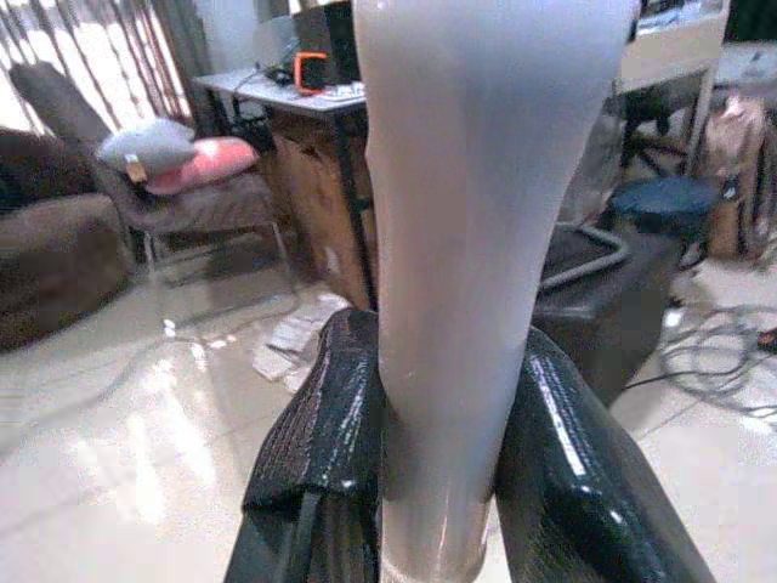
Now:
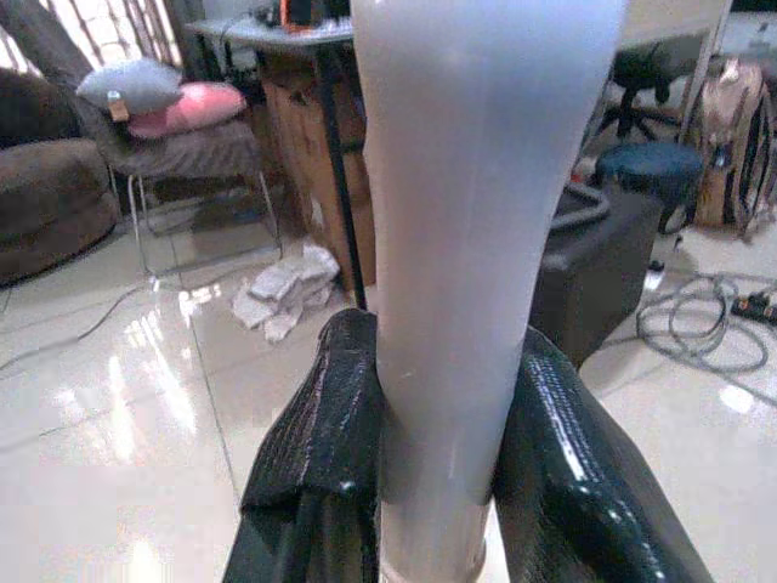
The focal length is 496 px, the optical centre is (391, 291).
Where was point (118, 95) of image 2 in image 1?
[136, 158]
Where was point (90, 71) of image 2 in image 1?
[107, 133]
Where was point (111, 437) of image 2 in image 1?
[136, 502]
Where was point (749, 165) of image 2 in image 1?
[758, 196]
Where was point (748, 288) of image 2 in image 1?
[769, 320]
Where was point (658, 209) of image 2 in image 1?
[674, 247]
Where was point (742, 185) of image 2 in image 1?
[753, 216]
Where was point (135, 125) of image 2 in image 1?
[152, 184]
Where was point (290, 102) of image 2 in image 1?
[303, 155]
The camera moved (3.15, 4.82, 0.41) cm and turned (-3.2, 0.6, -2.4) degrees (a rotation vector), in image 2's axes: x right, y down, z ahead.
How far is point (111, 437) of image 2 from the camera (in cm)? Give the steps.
In image 1: (136, 502)
Lens distortion: small
Corrected for the turn = (136, 502) rotated by (3.2, -0.6, 2.4) degrees = (127, 460)
Disparity in y = 460 − 437 = 23 px
Pixels from centre = 460 − 291 = 169 px
Depth = (focal length × move down − pixels from centre × move ahead) ÷ disparity = (496 × 4.82 − 169 × 0.41) ÷ 23 = (2390.72 − 69.29) ÷ 23 = 2321.43 ÷ 23 = 100.9 cm
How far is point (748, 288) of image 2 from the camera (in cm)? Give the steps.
In image 1: (769, 320)
Lens distortion: small
Corrected for the turn = (769, 320) rotated by (3.2, -0.6, 2.4) degrees = (759, 308)
Disparity in y = 308 − 288 = 20 px
Pixels from centre = 308 − 291 = 17 px
Depth = (focal length × move down − pixels from centre × move ahead) ÷ disparity = (496 × 4.82 − 17 × 0.41) ÷ 20 = (2390.72 − 6.97) ÷ 20 = 2383.75 ÷ 20 = 119.2 cm
